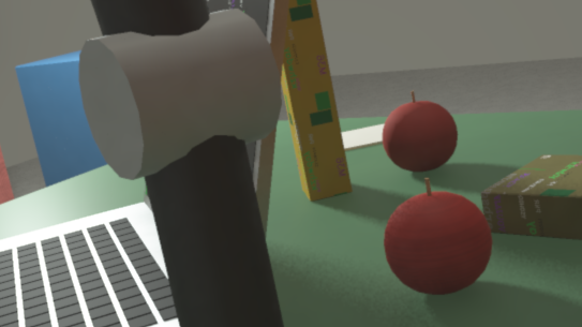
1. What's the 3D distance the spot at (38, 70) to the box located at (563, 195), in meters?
2.135
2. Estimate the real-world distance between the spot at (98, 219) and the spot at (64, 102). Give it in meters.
1.725
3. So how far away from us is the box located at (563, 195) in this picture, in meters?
0.545
